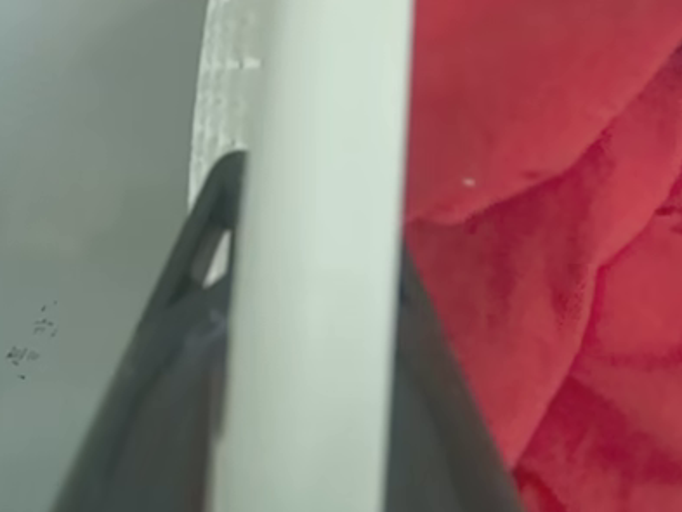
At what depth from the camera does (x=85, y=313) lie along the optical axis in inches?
15.39

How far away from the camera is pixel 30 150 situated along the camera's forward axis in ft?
1.22

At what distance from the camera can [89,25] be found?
37.4 centimetres

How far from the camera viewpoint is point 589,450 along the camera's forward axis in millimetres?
128

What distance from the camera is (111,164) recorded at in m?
0.39

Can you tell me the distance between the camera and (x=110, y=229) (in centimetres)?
38.8

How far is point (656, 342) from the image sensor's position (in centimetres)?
12.6

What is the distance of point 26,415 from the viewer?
394 millimetres

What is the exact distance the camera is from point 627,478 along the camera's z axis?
0.417 ft
